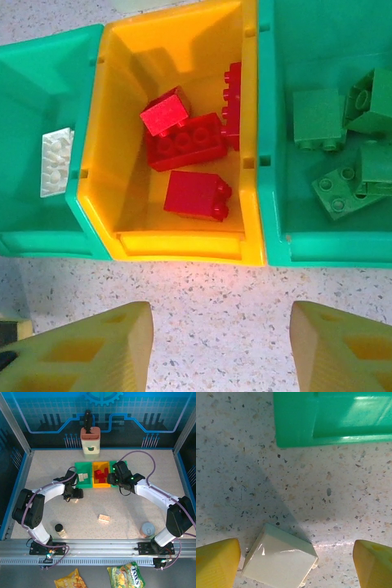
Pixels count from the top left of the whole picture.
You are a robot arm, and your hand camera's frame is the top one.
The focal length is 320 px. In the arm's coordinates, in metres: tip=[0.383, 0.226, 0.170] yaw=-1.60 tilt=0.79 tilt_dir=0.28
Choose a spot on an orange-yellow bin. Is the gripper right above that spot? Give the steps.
Orange-yellow bin: at (128, 49)
Going straight down, the gripper lands at: (281, 302)
Gap right in the image ~ -0.101 m
Gap up in the image ~ 0.194 m
Image right, in the arm's axes = (cos(yaw), sin(yaw)) = (cos(-1.60), sin(-1.60)) = (-0.029, -1.000)
Image up, in the arm's axes = (-sin(yaw), cos(yaw)) = (1.000, -0.029)
Move = gap right * image right + gap up * image up = -0.101 * (-0.029, -1.000) + 0.194 * (1.000, -0.029) = (0.197, 0.095) m
Goal = tip + move = (0.383, 0.226) + (0.197, 0.095) = (0.580, 0.321) m
Length of the move = sqrt(0.197**2 + 0.095**2) = 0.219 m
Lined up (within 0.02 m)? 0.219 >= 0.02, so no
